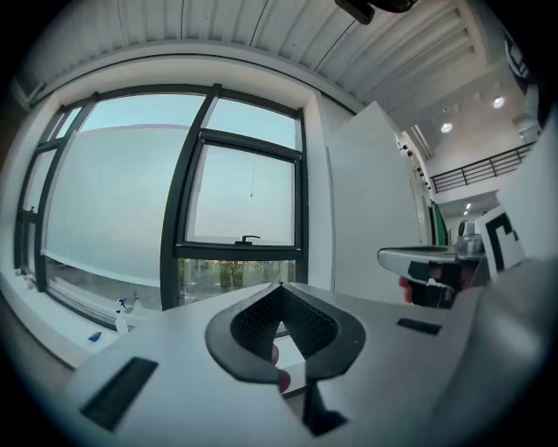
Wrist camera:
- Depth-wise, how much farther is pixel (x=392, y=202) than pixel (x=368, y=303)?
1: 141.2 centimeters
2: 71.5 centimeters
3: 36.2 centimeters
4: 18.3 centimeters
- 3: 36.2 centimeters
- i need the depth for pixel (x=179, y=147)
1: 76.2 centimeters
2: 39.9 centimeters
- 1: 76.2 centimeters
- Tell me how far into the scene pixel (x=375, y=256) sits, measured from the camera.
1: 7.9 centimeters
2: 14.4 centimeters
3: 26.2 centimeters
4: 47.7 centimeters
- 4: 47.7 centimeters
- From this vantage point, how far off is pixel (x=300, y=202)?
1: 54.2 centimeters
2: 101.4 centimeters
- 2: 101.4 centimeters
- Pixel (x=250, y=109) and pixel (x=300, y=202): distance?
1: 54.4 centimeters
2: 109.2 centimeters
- 2: 109.2 centimeters
